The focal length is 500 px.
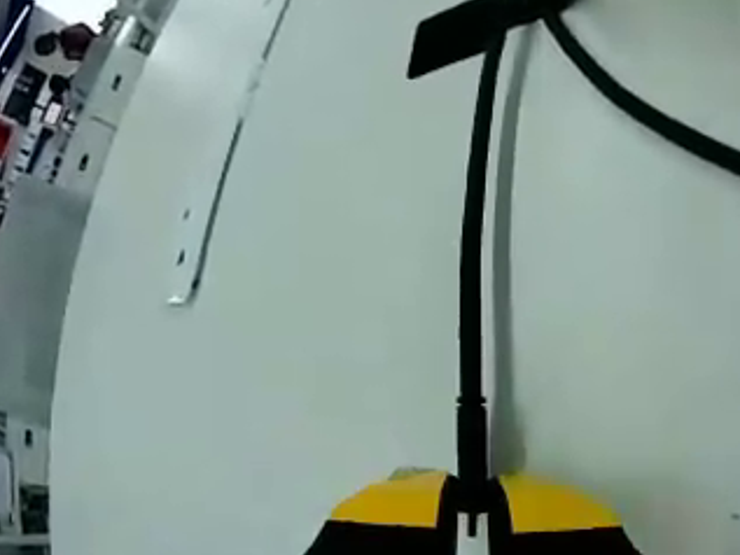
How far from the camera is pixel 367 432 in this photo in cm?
16.4

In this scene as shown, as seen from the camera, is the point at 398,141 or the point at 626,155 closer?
the point at 626,155

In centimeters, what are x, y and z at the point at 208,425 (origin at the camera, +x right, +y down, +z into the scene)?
(-8.9, 8.0, 24.9)

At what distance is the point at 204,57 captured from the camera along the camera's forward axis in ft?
1.57

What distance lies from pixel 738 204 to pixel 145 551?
0.40m

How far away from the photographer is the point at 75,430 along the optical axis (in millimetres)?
522

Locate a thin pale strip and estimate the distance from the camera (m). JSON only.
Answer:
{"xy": [232, 141], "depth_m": 0.323}

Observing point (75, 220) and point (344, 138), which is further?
point (75, 220)

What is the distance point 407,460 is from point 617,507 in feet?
0.23

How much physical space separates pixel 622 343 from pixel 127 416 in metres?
0.38

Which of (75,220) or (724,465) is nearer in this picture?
(724,465)

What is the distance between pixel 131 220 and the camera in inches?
19.17

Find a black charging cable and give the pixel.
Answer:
[475,248]

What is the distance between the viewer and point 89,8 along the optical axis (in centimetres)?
495.0

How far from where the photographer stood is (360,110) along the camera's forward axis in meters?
0.22

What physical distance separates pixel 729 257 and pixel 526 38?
0.11 metres

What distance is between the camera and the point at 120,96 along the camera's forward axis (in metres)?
1.99

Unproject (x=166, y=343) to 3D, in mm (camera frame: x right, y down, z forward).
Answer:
(-141, 47, 318)

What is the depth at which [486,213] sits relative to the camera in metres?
0.15
